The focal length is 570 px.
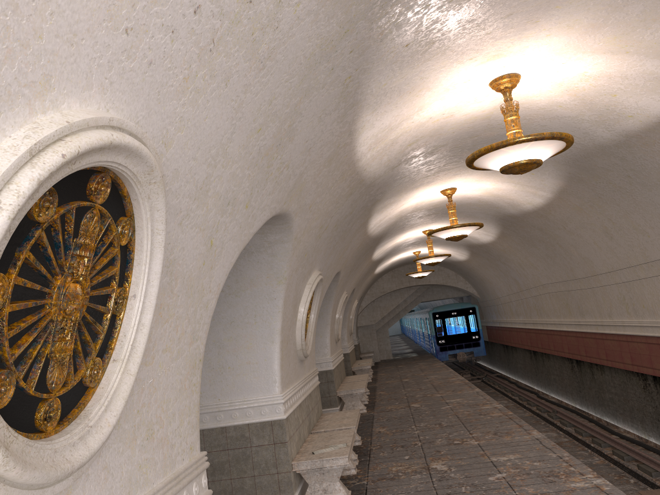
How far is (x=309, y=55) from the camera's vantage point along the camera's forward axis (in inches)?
125

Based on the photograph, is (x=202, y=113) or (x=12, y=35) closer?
(x=12, y=35)

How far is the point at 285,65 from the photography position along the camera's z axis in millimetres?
3008

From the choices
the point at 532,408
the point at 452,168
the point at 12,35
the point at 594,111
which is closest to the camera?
the point at 12,35

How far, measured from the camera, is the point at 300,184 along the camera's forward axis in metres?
4.70

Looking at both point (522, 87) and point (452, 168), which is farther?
point (452, 168)

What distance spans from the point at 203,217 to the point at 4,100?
1.61m

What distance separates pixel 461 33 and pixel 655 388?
8329 mm

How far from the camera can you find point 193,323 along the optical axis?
3.25 metres

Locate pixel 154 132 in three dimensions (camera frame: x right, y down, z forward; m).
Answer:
(-0.67, -0.44, 2.19)

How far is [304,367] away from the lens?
801 centimetres

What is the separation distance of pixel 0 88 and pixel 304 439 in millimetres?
6376

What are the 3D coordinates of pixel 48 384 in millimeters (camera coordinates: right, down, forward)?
(-898, 436, 1820)

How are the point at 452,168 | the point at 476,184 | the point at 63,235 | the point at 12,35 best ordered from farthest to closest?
1. the point at 476,184
2. the point at 452,168
3. the point at 63,235
4. the point at 12,35

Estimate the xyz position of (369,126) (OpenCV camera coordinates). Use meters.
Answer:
(0.36, -1.10, 5.19)

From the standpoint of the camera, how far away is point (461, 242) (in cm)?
1706

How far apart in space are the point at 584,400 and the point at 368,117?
11576 mm

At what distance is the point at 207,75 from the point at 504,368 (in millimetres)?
22252

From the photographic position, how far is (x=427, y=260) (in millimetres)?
14767

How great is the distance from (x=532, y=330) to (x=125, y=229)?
16695mm

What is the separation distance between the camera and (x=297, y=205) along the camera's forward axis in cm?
499

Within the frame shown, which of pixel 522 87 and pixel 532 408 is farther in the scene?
pixel 532 408

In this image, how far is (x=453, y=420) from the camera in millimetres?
9761
